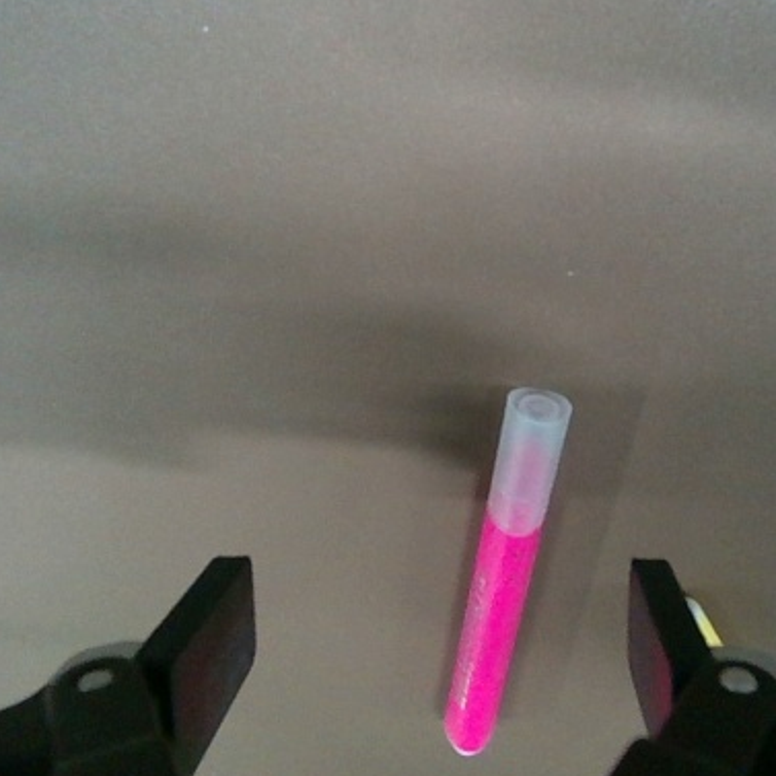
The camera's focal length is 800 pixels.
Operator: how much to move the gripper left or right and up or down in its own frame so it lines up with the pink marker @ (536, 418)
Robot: Right by 2.1 cm, then up by 3.7 cm
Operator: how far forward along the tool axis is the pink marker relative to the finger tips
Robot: About 2.6 cm
